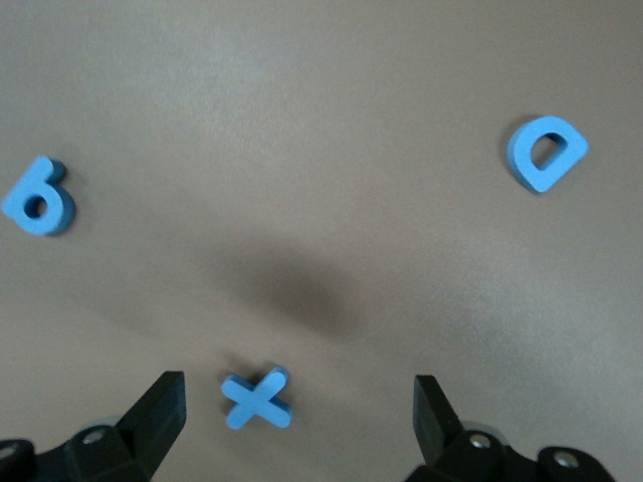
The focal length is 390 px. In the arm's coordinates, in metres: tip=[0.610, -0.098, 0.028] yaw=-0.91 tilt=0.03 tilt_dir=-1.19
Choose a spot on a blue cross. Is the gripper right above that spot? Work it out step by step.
Blue cross: pixel (255, 401)
Where the gripper would land: (302, 362)
Gap right in the picture: about -0.023 m
Gap up in the picture: about -0.016 m
Picture right, in the arm's axes = (cos(yaw), sin(yaw)) = (cos(-0.91), sin(-0.91)) = (0.614, -0.790)
Picture up, in the arm's axes = (-sin(yaw), cos(yaw)) = (0.790, 0.614)
Move = gap right * picture right + gap up * picture up = -0.023 * (0.614, -0.790) + (-0.016) * (0.790, 0.614) = (-0.027, 0.008) m
Goal = tip + move = (0.610, -0.098) + (-0.027, 0.008) = (0.583, -0.090) m
Distance to move = sqrt((-0.027)^2 + 0.008^2) = 0.028 m
Lined up (within 0.02 m)? 0.028 >= 0.02, so no
